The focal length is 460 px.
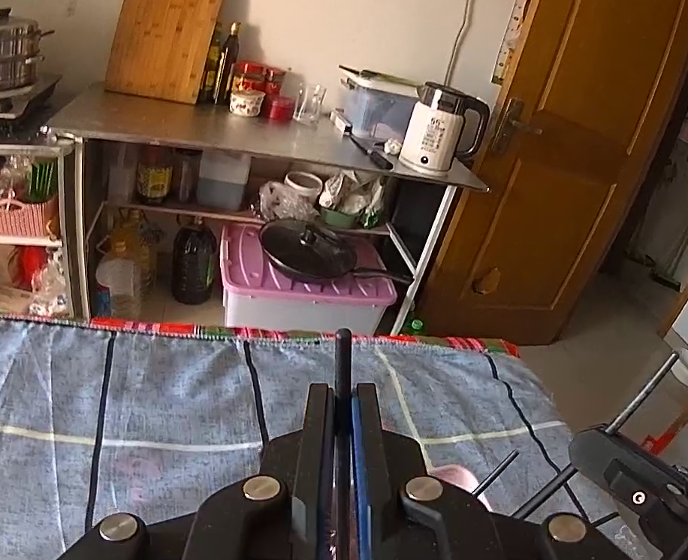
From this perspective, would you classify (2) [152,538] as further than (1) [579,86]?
No

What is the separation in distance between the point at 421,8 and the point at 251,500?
1.62 meters

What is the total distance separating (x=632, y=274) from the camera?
9.925 ft

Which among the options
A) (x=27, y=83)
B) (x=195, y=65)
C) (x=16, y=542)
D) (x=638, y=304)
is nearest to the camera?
(x=16, y=542)

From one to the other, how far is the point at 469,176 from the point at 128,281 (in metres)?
1.11

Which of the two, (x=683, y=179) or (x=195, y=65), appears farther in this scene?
(x=683, y=179)

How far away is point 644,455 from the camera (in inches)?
5.77

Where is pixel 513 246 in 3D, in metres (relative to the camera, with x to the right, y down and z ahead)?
(0.612, -0.121, 1.591)

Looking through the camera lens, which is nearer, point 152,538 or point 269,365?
point 152,538

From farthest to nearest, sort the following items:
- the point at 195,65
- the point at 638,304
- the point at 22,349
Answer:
the point at 638,304 > the point at 195,65 > the point at 22,349

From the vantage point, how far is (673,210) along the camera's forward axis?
2.97m

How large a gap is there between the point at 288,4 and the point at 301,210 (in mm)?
682

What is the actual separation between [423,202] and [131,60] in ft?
3.41

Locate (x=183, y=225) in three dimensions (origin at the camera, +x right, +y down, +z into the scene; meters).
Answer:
(-0.553, -0.188, 1.521)

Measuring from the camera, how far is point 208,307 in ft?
5.29

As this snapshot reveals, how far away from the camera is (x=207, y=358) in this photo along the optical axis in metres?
0.49

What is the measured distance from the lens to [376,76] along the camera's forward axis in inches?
51.10

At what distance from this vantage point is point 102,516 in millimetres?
307

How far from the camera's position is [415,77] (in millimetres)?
1502

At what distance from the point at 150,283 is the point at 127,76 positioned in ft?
2.35

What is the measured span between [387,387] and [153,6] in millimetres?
1276

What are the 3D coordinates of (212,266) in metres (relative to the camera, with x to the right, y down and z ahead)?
(-0.449, -0.046, 1.543)

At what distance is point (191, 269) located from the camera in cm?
155.2
